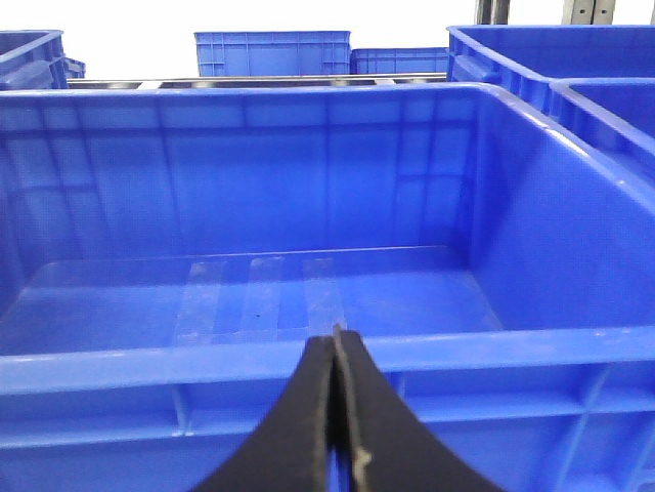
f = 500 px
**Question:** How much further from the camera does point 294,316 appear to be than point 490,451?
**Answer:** 23.5 cm

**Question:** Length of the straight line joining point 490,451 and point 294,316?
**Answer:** 25.1 cm

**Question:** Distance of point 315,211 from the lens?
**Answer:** 47.4 cm

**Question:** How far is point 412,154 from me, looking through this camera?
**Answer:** 45.5 cm

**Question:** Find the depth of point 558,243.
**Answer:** 32.3 cm

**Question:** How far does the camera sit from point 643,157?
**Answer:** 31.4 cm

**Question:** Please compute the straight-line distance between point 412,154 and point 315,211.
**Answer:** 10.3 cm

